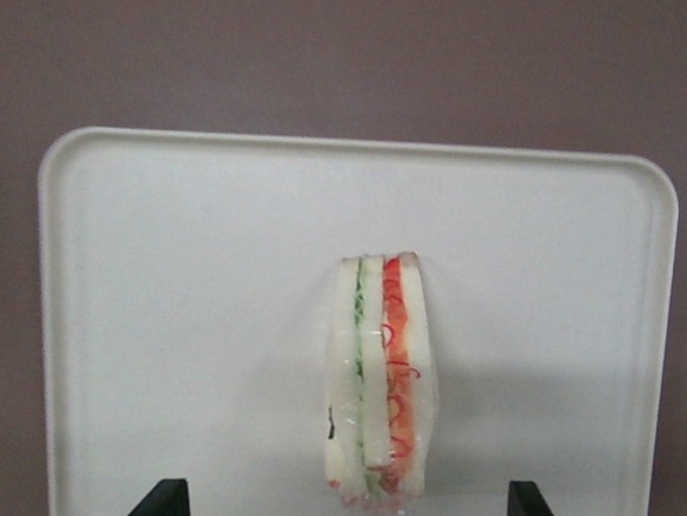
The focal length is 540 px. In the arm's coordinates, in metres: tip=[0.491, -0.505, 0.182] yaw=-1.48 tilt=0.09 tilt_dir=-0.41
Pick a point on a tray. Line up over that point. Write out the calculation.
Tray: pixel (192, 246)
Spot straight below the gripper: (358, 404)
Offset right in the image: about -0.099 m
Offset up in the image: about 0.080 m
Image right, in the arm's axes = (cos(yaw), sin(yaw)) = (cos(-1.48), sin(-1.48)) = (0.091, -0.996)
Image up, in the arm's axes = (-sin(yaw), cos(yaw)) = (0.996, 0.091)
Move = offset right * image right + offset up * image up = -0.099 * (0.091, -0.996) + 0.080 * (0.996, 0.091) = (0.071, 0.106) m
New position = tip + move = (0.491, -0.505) + (0.071, 0.106) = (0.562, -0.399) m
Distance to move = sqrt(0.071^2 + 0.106^2) = 0.128 m
Lined up before the move (within 0.02 m)? 0.128 >= 0.02, so no
